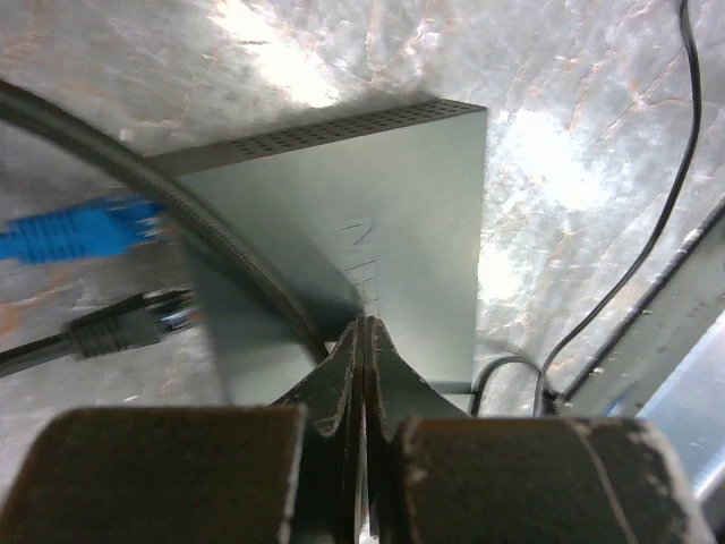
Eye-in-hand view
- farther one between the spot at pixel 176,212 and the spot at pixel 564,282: the spot at pixel 564,282
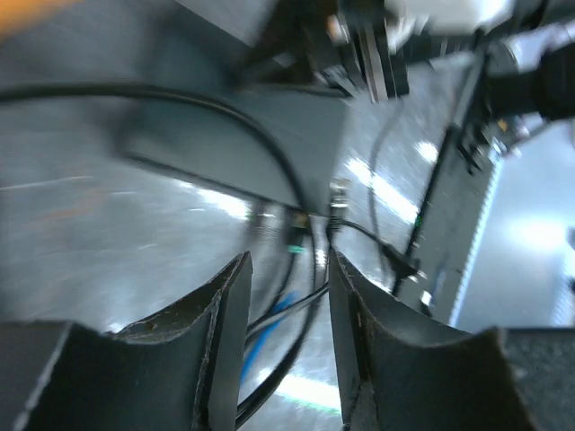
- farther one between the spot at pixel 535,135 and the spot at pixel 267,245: the spot at pixel 535,135
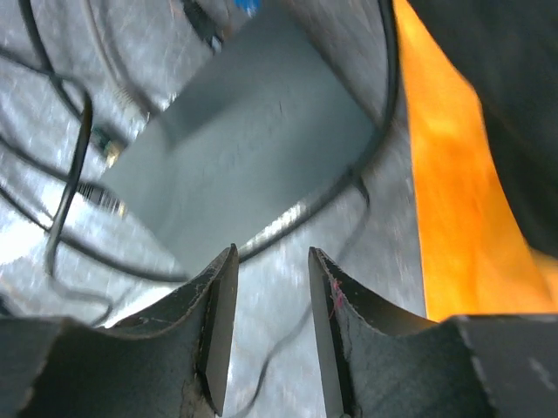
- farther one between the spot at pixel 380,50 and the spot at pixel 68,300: the spot at pixel 68,300
